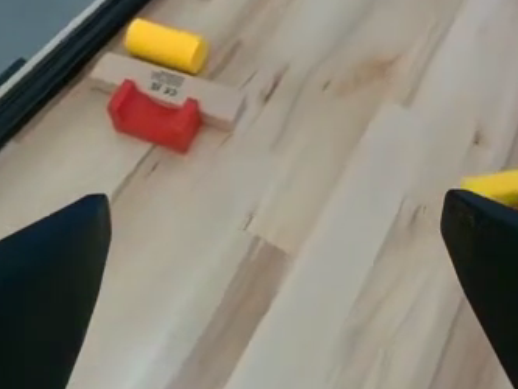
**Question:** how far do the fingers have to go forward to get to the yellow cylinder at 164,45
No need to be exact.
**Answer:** 12 in

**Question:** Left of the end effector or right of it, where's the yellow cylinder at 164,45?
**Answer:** left

